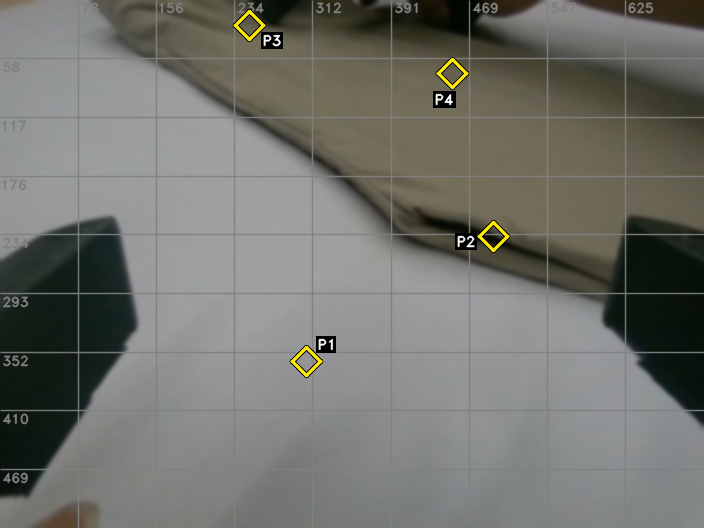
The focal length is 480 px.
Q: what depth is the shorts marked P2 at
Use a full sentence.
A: From the lens, the shorts marked P2 is about 18.1 centimeters away.
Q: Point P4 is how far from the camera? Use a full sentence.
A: From the lens, point P4 is about 29.0 centimeters away.
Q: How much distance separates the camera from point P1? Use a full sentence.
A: Point P1 lies at roughly 14.3 centimeters from the camera.
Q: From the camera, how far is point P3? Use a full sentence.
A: The distance from the camera to point P3 is 31.6 centimeters.
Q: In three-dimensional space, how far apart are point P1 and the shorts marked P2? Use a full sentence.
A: The actual distance between point P1 and the shorts marked P2 is close to 8.7 centimeters.
